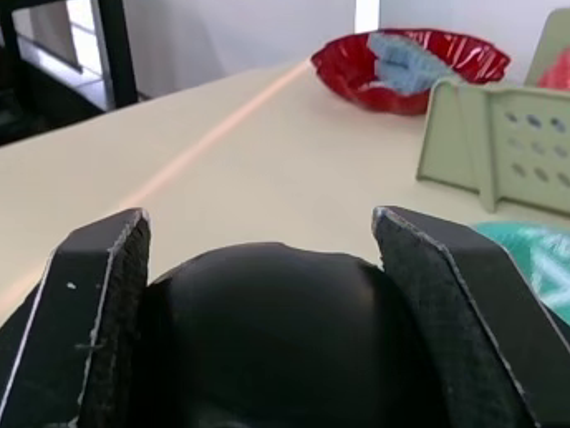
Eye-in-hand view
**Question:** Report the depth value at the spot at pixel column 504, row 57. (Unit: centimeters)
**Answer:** 76

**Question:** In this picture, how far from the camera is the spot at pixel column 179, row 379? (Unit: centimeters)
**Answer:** 7

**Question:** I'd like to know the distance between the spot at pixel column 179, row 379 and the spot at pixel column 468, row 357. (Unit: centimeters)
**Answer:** 3

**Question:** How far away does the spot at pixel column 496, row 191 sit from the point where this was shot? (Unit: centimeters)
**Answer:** 55

